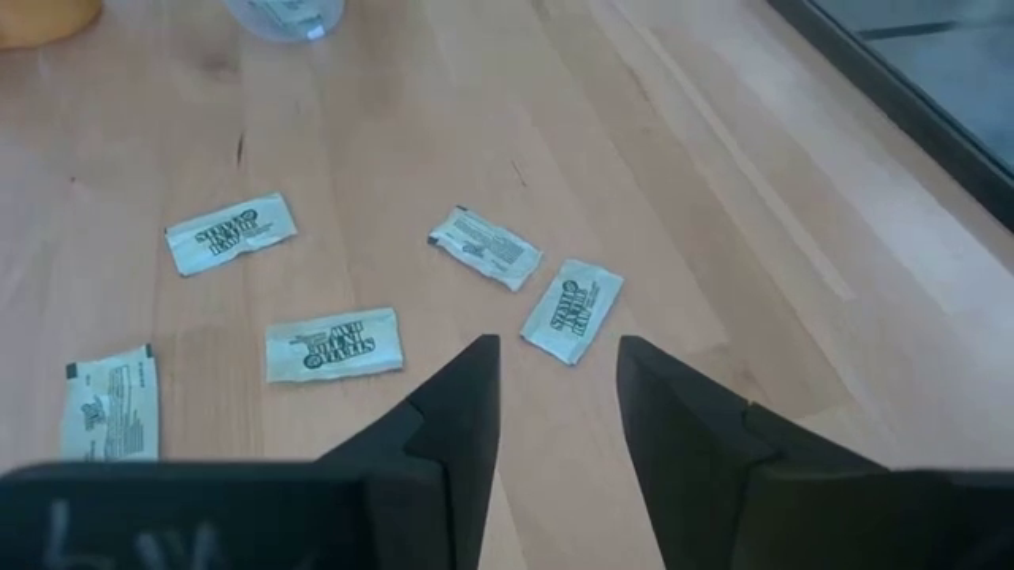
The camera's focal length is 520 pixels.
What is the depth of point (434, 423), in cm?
6.8
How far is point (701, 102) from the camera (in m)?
0.391
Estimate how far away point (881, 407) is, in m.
0.248
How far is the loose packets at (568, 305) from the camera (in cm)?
27.2
